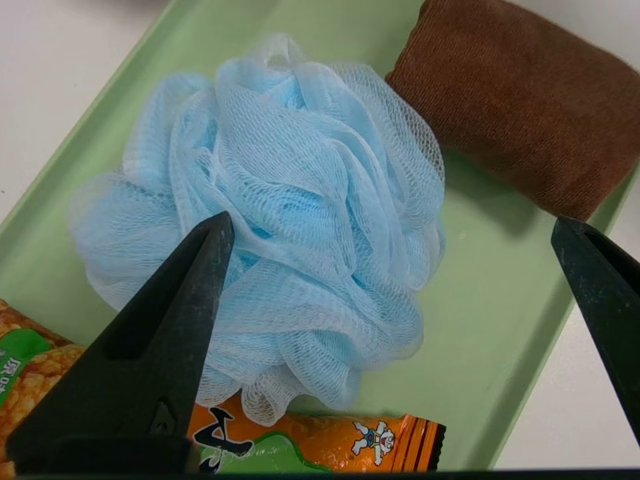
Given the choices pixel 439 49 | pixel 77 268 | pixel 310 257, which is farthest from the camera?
pixel 77 268

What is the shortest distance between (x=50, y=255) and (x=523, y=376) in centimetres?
25.6

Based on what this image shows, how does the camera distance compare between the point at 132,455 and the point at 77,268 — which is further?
the point at 77,268

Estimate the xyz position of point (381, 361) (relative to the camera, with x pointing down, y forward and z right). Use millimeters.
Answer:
(39, 137, 20)

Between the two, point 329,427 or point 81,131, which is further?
point 81,131

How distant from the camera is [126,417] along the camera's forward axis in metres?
0.067

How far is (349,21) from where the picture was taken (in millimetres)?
251

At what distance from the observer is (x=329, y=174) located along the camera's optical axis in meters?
0.124

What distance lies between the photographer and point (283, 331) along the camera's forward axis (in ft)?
0.408

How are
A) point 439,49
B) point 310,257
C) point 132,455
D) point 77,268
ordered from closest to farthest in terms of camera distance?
point 132,455, point 310,257, point 439,49, point 77,268

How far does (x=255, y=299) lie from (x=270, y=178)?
0.113 feet

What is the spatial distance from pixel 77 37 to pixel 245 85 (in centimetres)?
17.5

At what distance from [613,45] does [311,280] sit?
0.857ft

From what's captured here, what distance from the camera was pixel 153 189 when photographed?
0.136 metres

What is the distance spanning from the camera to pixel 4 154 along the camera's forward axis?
243 millimetres

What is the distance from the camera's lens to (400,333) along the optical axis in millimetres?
139

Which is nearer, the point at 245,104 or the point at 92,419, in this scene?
the point at 92,419

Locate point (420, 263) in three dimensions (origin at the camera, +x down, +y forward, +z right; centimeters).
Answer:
(0.8, 14.5, 3.5)

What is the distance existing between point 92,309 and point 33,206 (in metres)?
0.061

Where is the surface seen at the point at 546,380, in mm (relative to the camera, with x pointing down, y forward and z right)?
(77, 223, 124)

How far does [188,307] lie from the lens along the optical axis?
90 millimetres

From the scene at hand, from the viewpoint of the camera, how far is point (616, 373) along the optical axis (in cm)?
8.8

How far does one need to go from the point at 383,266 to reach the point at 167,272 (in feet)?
0.210
